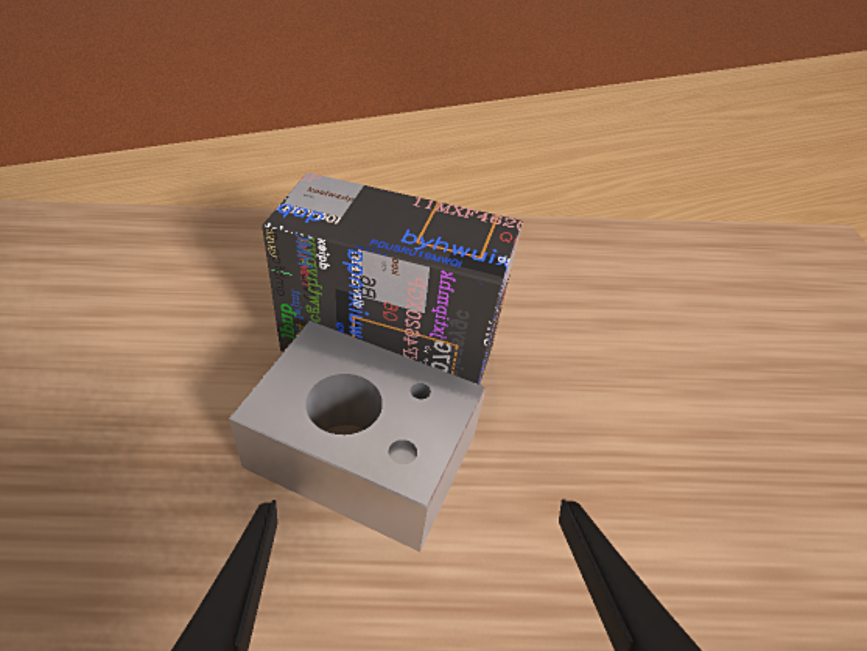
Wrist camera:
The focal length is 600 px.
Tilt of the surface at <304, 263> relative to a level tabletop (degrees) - 90°
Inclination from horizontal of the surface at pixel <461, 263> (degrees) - 1°
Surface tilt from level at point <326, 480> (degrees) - 90°
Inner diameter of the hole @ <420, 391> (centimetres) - 0.7 centimetres
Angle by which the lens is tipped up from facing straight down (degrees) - 45°
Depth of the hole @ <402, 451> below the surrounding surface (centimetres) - 0.3 centimetres
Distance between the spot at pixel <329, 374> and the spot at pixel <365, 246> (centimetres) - 4.8 centimetres
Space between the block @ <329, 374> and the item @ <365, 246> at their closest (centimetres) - 0.5 centimetres
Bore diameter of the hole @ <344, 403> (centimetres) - 2.7 centimetres
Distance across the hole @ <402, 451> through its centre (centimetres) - 1.0 centimetres
